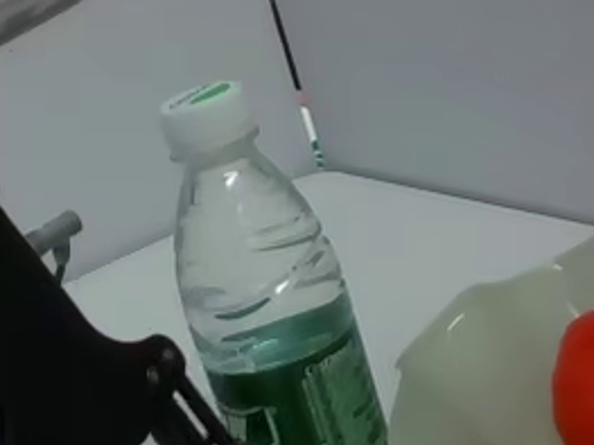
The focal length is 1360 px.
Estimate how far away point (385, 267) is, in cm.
77.6
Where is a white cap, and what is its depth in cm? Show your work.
Position in the image: (208, 118)
Opposite edges: (163, 134), (246, 104)
Apparent size = √((246 - 163)² + (134 - 104)²) = 88 px
Physical size ≈ 3.0 cm
Distance = focal length · physical size / apparent size = 1360 · 3.0 / 88 = 46.4 cm
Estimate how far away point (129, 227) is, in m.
0.96
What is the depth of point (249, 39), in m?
0.96
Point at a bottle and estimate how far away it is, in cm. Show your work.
Position in the image: (258, 272)
Opposite edges: (194, 342), (349, 293)
Apparent size = √((349 - 194)² + (342 - 293)²) = 163 px
Physical size ≈ 5.9 cm
Distance = focal length · physical size / apparent size = 1360 · 5.9 / 163 = 49.2 cm
